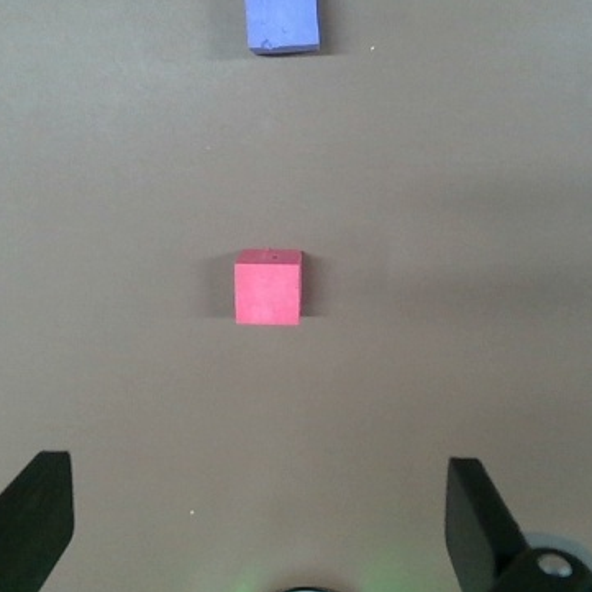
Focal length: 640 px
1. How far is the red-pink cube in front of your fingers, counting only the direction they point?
16.7in
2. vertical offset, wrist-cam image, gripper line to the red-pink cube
0.2in up
